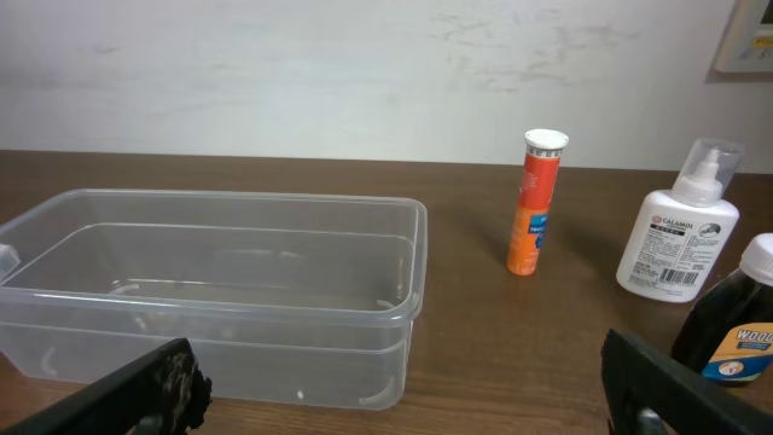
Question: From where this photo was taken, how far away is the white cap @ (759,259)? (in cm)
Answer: 22.8

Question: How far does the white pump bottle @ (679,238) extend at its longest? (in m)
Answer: 0.138

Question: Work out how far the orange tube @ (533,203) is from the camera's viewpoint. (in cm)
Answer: 34.1

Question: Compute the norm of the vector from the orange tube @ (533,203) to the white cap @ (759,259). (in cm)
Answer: 14.9

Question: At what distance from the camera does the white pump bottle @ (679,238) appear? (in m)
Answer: 0.308

